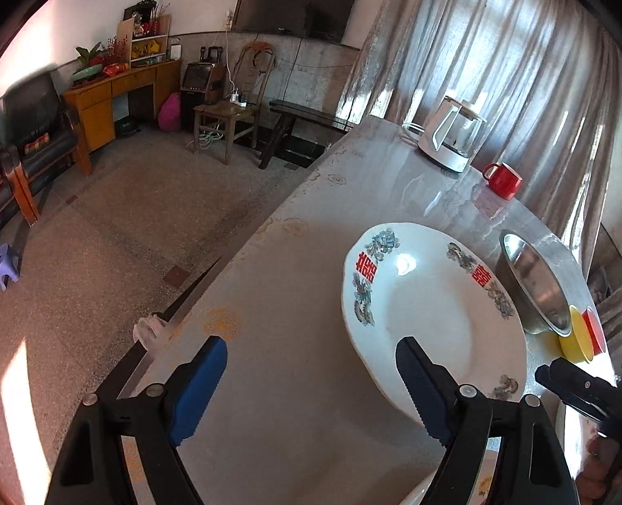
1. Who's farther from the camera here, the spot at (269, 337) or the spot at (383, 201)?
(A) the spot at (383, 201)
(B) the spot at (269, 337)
(A)
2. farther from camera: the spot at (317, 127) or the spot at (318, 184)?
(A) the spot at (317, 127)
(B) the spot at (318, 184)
(A)
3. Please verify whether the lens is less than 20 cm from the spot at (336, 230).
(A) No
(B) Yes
(A)
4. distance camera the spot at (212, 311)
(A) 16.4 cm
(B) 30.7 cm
(A)
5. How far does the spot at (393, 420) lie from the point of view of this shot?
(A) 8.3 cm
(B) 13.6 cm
(B)
